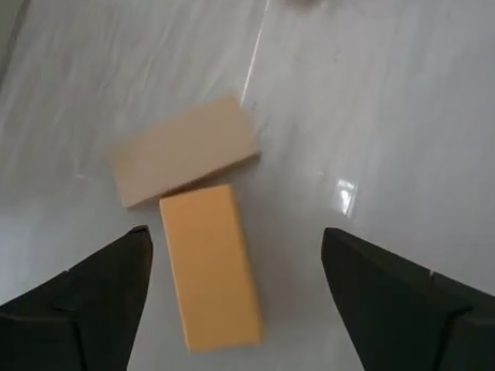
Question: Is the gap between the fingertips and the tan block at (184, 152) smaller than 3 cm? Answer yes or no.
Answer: No.

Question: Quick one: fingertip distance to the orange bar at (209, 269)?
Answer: 3 cm.

